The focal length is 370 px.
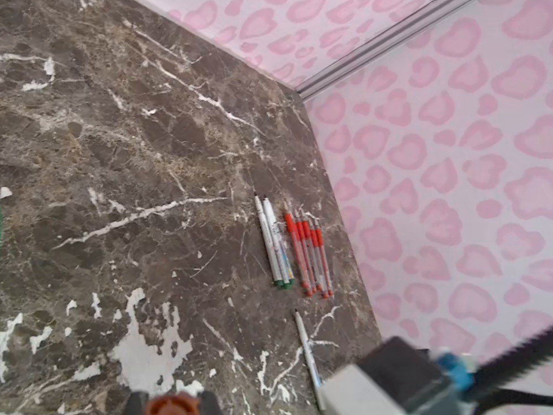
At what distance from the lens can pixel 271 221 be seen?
0.600m

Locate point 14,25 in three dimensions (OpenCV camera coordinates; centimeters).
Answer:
(-24.8, -16.5, 30.4)

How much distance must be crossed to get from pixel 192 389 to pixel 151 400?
31.8cm

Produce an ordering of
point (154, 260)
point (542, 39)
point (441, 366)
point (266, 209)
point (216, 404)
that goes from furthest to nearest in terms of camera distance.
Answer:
point (542, 39) > point (266, 209) > point (154, 260) > point (441, 366) > point (216, 404)

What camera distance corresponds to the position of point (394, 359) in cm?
18.3

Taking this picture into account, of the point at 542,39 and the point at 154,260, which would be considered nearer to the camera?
the point at 154,260

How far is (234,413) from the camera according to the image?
1.336 feet

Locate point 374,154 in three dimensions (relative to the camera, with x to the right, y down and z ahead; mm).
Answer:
(203, -111, 934)

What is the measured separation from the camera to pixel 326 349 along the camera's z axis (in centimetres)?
63.5

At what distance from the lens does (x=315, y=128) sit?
99.2 centimetres

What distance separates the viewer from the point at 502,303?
0.835m

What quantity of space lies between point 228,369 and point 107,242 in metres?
0.194

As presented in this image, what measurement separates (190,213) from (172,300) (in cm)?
10.9

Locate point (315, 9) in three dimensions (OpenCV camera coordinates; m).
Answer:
(0.062, -0.343, 0.736)

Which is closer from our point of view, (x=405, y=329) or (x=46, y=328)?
(x=46, y=328)

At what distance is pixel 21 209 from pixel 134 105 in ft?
0.662

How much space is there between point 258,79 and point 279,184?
8.53 inches

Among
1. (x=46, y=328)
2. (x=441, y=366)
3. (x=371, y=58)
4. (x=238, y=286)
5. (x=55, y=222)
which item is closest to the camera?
(x=441, y=366)

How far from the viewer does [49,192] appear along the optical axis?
287mm

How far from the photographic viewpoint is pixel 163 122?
0.457 m

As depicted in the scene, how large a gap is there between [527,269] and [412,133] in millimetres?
302

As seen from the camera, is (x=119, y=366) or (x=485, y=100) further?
(x=485, y=100)

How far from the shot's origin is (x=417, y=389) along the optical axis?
17.0cm
